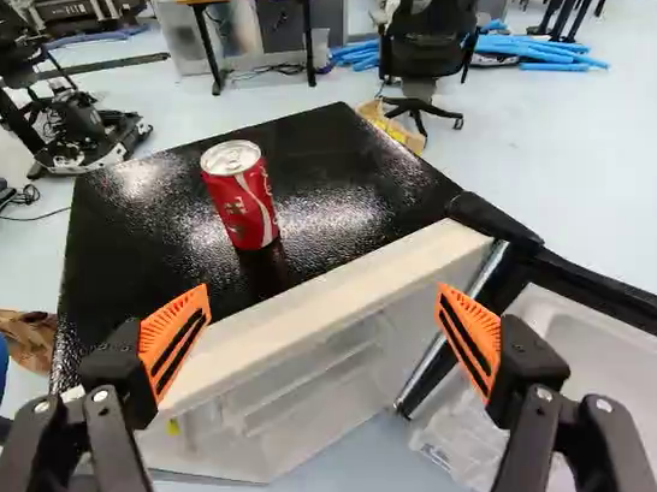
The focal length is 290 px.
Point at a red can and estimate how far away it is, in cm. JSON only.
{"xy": [234, 173], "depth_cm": 24.2}
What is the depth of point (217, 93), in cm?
254.3
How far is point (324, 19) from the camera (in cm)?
268.8
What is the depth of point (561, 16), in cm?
272.4
